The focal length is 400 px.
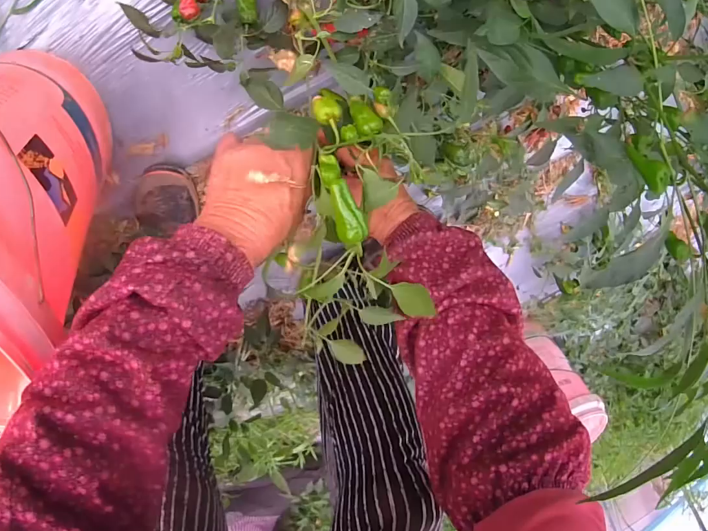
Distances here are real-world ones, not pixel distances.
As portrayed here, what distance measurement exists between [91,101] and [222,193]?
0.274 metres

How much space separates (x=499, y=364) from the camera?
0.896ft

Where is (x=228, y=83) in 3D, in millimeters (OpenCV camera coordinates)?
(-150, -225, 440)

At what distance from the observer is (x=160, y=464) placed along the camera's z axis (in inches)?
7.44

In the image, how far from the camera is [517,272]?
0.794 metres

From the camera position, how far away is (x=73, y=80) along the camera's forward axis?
342 mm

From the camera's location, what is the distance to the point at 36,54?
12.26 inches

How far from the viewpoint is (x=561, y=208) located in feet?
2.369

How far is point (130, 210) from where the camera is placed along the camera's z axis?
0.533 meters

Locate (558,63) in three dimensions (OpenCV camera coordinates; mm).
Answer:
(238, -212, 360)

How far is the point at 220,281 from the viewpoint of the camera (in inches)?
9.26

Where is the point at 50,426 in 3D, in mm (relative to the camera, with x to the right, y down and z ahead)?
(-142, 84, 142)

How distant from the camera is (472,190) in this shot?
0.628m

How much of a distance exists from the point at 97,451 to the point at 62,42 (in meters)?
0.457

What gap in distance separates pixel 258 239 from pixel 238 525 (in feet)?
4.326

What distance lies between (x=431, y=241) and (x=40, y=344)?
0.302m
